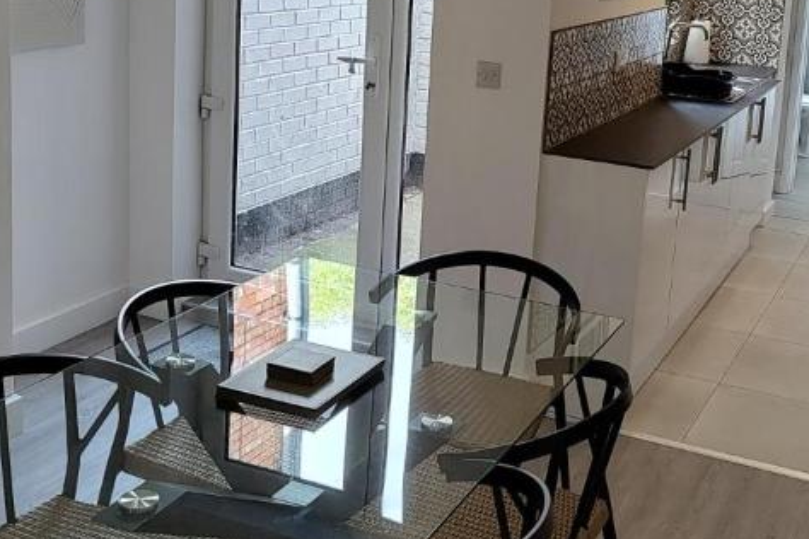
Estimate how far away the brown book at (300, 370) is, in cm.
246.9
